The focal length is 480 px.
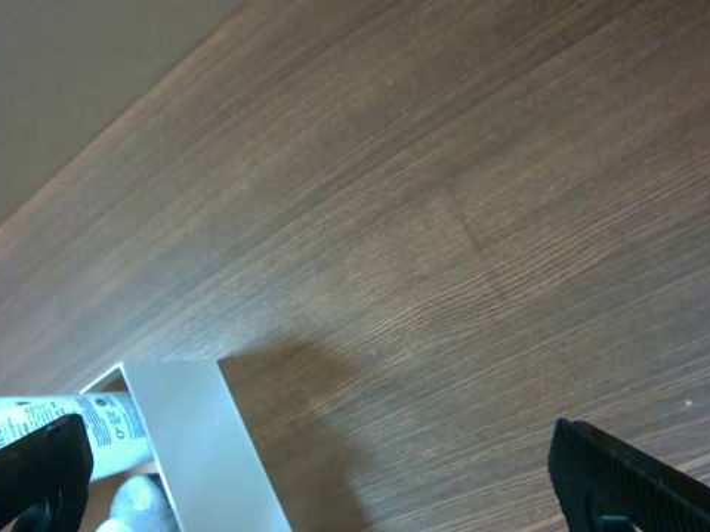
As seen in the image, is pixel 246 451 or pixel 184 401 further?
pixel 246 451

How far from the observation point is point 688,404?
28.3 centimetres

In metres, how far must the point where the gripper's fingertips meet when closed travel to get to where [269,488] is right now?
0.315

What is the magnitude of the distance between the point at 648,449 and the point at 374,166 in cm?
26.3

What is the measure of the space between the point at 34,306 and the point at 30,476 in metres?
0.530

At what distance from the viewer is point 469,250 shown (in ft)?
1.133

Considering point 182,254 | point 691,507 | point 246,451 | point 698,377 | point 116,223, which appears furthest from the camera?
point 116,223

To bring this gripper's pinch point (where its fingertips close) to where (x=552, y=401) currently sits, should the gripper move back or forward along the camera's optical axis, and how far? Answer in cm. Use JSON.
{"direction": "forward", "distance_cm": 21.4}

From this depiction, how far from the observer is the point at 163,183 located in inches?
18.39

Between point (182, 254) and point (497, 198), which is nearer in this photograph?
point (497, 198)

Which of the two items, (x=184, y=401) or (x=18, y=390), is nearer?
(x=184, y=401)

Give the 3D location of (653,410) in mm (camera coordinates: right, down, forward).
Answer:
(175, 85, 289)

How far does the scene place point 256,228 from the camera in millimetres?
416

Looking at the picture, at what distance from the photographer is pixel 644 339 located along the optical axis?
29.7 centimetres

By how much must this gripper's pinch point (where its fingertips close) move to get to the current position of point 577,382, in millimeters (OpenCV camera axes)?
(144, 38, 211)

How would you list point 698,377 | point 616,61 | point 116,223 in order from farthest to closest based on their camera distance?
point 116,223
point 616,61
point 698,377

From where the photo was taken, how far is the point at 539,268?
0.326 metres

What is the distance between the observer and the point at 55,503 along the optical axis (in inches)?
3.14

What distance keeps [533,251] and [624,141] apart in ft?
0.303

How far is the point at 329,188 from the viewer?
0.397 meters

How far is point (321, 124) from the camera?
0.410m

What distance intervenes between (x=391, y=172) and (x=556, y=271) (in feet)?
0.465

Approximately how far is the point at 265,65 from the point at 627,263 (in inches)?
13.60

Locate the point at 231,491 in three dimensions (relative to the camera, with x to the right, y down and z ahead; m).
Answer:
(-0.087, 0.159, 0.334)

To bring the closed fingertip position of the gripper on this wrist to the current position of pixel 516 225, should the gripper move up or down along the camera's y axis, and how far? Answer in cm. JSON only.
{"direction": "up", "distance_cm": 6.3}

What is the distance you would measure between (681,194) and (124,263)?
464 millimetres

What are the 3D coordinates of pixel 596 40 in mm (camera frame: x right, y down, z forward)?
(168, -157, 338)
